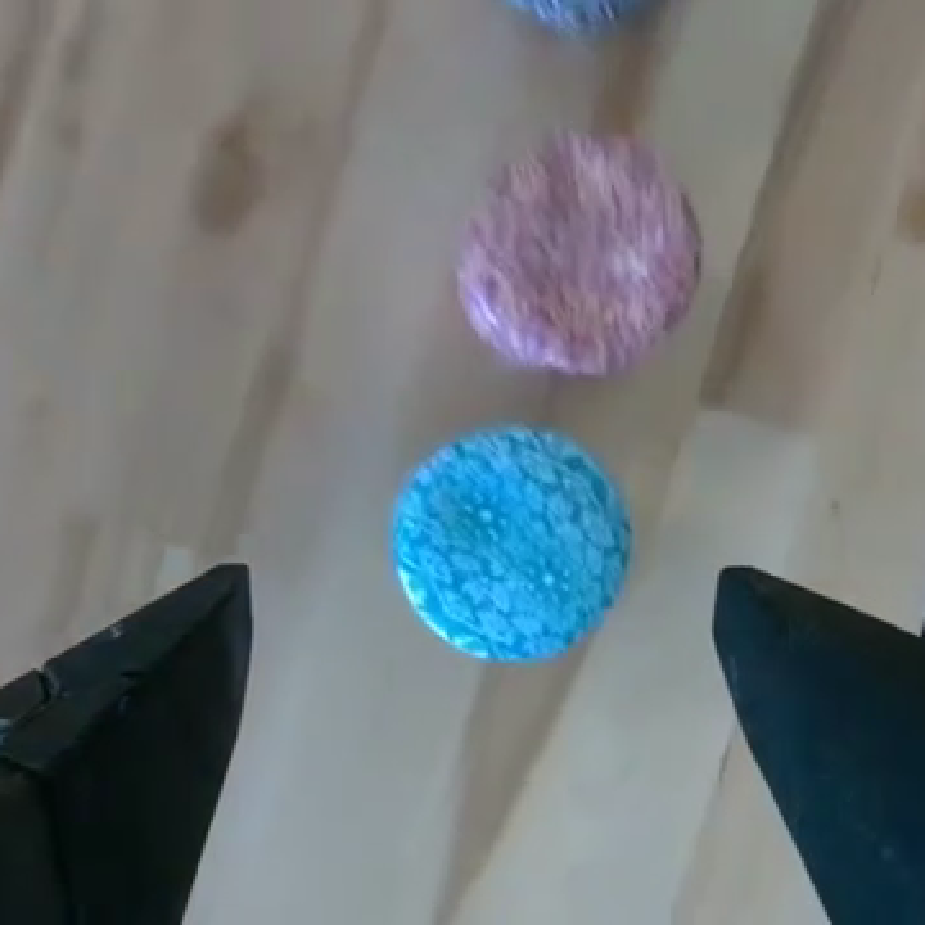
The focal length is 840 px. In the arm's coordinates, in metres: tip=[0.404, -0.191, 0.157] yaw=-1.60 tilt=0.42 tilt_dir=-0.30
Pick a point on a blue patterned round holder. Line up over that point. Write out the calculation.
Blue patterned round holder: pixel (510, 517)
Where the gripper would land: (400, 565)
Offset right in the image ≈ 0.028 m
Offset up in the image ≈ 0.012 m
Image right, in the arm's axes = (cos(yaw), sin(yaw)) = (cos(-1.60), sin(-1.60)) = (-0.029, -1.000)
Image up, in the arm's axes = (-sin(yaw), cos(yaw)) = (1.000, -0.029)
Move = offset right * image right + offset up * image up = 0.028 * (-0.029, -1.000) + 0.012 * (1.000, -0.029) = (0.011, -0.028) m
New position = tip + move = (0.404, -0.191) + (0.011, -0.028) = (0.415, -0.219) m
Length of the move = sqrt(0.011^2 + (-0.028)^2) = 0.030 m
Lined up to begin with (within 0.02 m)? 0.030 >= 0.02, so no
